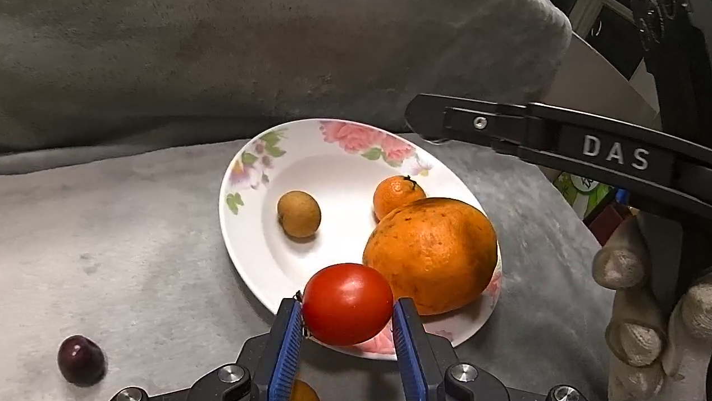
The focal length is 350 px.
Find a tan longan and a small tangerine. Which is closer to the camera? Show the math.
Tan longan: at (299, 214), depth: about 19.5 cm
Small tangerine: at (398, 194), depth: about 22.0 cm
Compare the depths: 19.5 < 22.0
Closer to the camera: tan longan
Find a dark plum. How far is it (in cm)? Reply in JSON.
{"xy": [80, 360], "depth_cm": 10.6}
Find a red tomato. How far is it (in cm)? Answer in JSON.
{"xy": [348, 304], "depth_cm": 11.3}
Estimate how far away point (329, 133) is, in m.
0.250
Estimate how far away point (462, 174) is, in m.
0.324
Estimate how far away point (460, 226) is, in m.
0.155
